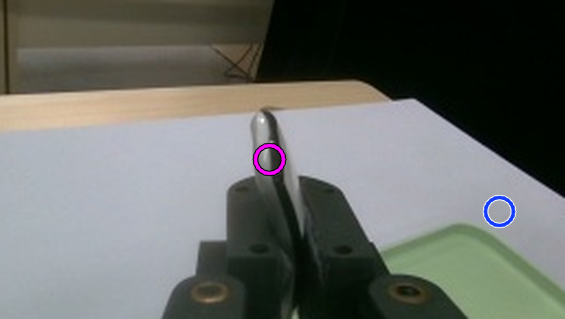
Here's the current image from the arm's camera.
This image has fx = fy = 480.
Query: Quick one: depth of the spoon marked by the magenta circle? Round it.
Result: approx. 9 centimeters
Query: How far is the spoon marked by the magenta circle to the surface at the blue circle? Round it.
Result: approx. 50 centimeters
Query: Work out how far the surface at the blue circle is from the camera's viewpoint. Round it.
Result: approx. 53 centimeters
